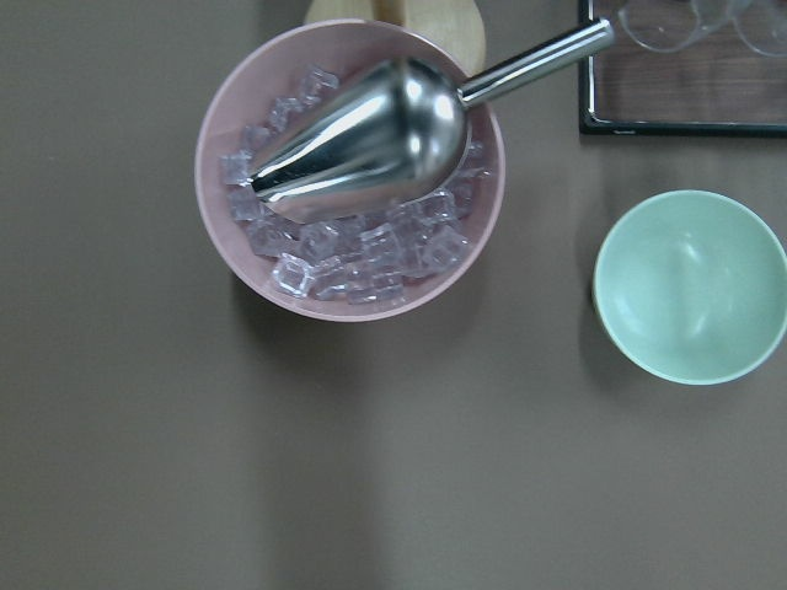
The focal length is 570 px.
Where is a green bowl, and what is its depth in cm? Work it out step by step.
Pixel: (690, 277)
Endpoints: (689, 191), (689, 384)
Apparent span = 384 − 191 = 193 px
Real span ≈ 13.7 cm
Depth = focal length × real span ÷ apparent span = 570 × 13.7 ÷ 193 = 40.5 cm
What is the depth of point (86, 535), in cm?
44.1
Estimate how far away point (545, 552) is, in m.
0.431
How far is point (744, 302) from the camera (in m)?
0.419
